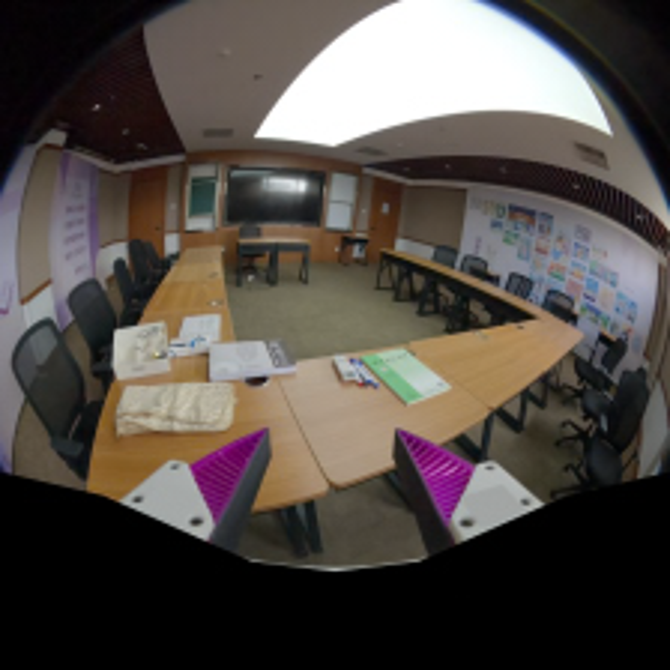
[INFO] measured depth of pixel (252, 154): 4.4 meters.
[INFO] measured depth of pixel (321, 545): 0.9 meters.
[INFO] measured depth of the wooden table at (330, 426): 0.6 meters.
[INFO] measured depth of the pale folded towel at (174, 408): 0.6 meters.
